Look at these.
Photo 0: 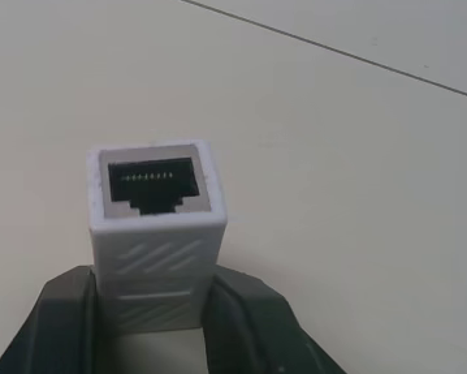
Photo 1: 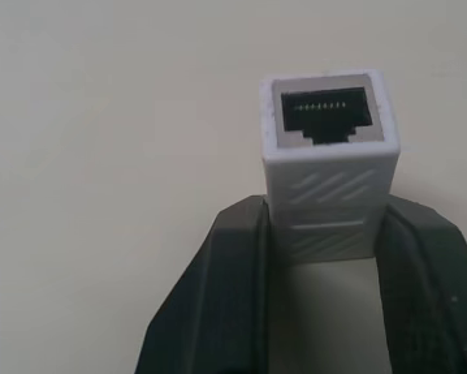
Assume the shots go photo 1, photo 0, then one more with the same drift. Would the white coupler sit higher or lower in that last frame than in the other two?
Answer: Lower
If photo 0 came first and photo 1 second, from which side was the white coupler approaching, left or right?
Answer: Left
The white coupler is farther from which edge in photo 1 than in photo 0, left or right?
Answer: Left
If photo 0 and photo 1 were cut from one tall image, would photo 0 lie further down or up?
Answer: Up
